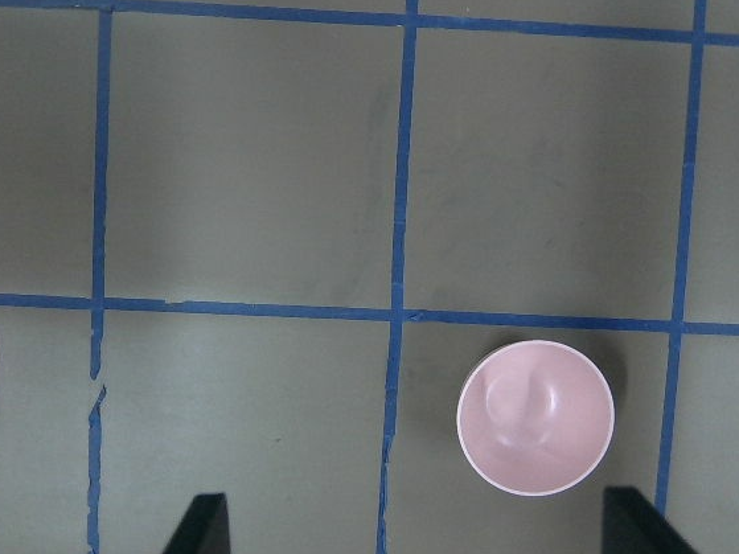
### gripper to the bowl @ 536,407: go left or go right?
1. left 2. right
2

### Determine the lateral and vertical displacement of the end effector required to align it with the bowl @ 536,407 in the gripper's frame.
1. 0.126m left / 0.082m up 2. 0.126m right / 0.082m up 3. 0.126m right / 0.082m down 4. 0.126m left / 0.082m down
3

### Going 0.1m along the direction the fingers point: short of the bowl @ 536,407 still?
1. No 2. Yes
2

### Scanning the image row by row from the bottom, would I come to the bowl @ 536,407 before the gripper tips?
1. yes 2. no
2

